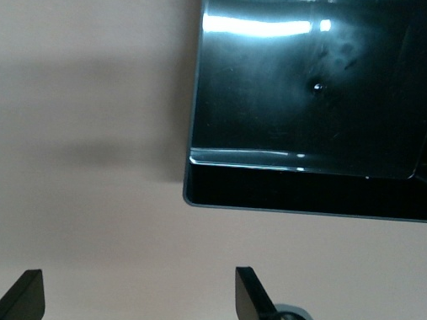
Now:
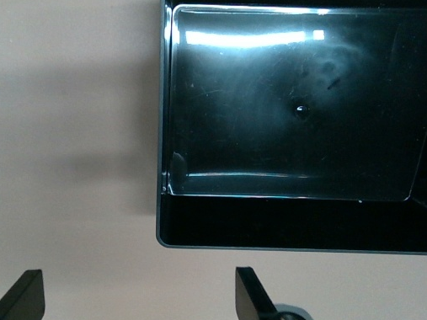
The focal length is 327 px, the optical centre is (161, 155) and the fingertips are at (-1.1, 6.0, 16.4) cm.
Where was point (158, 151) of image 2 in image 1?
[190, 120]
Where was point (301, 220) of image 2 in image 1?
[313, 190]
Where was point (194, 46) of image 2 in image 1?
[223, 23]
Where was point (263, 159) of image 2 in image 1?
[279, 133]
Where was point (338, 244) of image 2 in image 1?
[348, 211]
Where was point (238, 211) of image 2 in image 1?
[255, 180]
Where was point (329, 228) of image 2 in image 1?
[339, 198]
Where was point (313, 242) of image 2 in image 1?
[325, 208]
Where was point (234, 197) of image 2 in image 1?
[251, 168]
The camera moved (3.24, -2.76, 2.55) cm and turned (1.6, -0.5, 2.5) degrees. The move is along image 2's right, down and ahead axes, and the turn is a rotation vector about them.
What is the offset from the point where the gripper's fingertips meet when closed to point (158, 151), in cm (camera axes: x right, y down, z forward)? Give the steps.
In image 1: (190, 120)
Lens distortion: small
Corrected for the turn = (190, 120) rotated by (-1.6, 0.5, -2.5) degrees = (191, 128)
Parallax in x = 191 - 158 = 33 px
Pixels from centre = 191 - 161 = 30 px
Depth = (focal length × move right - pixels from centre × move ahead) / parallax = (327 × 3.24 - 30 × 2.55) / 33 = (1059.48 - 76.5) / 33 = 982.98 / 33 = 29.8 cm
Right of the camera = (x - centre x) × depth / focal length = (158 - 161) × 29.8 / 327 = -0.3 cm
Down from the camera = (y - centre y) × depth / focal length = (151 - 155) × 29.8 / 327 = -0.4 cm
Offset = (right, down, depth) - fingertips = (-0.3, -0.4, 29.8) - (-1.1, 6.0, 16.4) = (0.8, -6.4, 13.4) cm
Between the fingers? no
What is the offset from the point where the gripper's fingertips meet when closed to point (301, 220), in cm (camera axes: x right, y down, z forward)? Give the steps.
In image 1: (313, 190)
Lens distortion: small
Corrected for the turn = (313, 190) rotated by (-1.6, 0.5, -2.5) degrees = (319, 193)
Parallax in y = 193 - 220 = -27 px
Pixels from centre = 193 - 155 = 38 px
Depth = (focal length × move down - pixels from centre × move ahead) / parallax = (327 × (-2.76) - 38 × 2.55) / (-27) = (-902.52 - 96.9) / (-27) = -999.42 / (-27) = 37.0 cm
Right of the camera ≈ 16.0 cm
Down from the camera ≈ 7.4 cm
Offset = (right, down, depth) - fingertips = (16.0, 7.4, 37.0) - (-1.1, 6.0, 16.4) = (17.1, 1.4, 20.6) cm
Between the fingers? no
